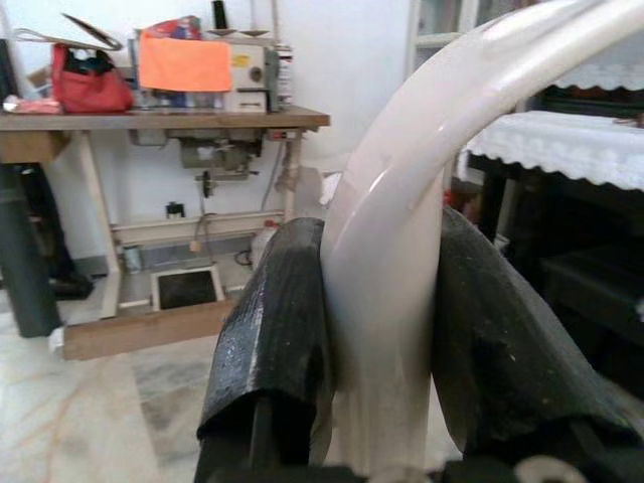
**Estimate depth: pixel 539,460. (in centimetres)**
6.7

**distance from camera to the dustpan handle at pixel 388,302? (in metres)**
0.066

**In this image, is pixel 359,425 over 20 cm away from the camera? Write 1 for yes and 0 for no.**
0

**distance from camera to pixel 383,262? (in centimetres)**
6.2

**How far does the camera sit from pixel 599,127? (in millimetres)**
950

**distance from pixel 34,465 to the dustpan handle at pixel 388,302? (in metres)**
1.164

